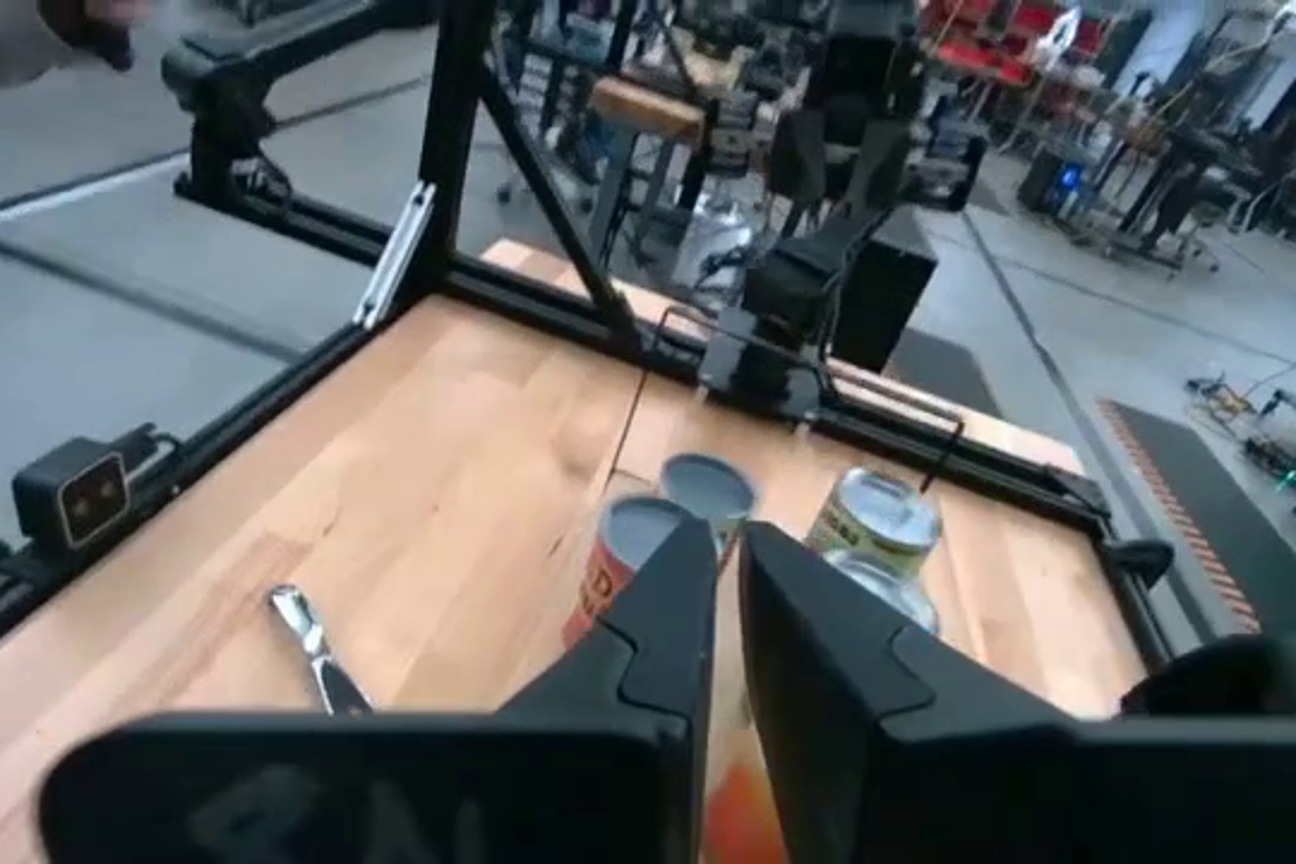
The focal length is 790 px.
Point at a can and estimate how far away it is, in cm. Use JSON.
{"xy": [877, 519], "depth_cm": 43.5}
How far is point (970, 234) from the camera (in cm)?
523.5
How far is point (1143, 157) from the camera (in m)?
5.302
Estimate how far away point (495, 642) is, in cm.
47.4
